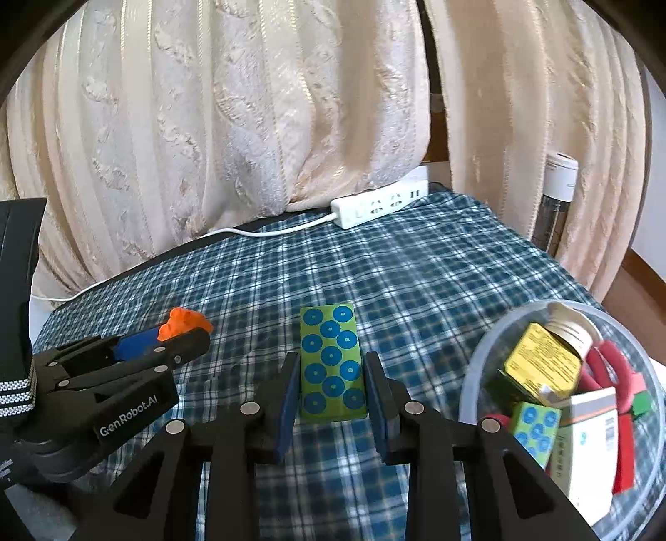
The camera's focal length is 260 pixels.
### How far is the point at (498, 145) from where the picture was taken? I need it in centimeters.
Approximately 36.9 centimeters

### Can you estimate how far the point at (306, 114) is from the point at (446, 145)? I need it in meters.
Approximately 0.292 meters

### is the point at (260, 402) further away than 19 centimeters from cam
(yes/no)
No

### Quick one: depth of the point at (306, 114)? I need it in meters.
Approximately 0.339 meters

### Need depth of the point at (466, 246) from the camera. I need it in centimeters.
Approximately 31.1 centimeters

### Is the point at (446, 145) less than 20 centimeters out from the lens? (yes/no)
No

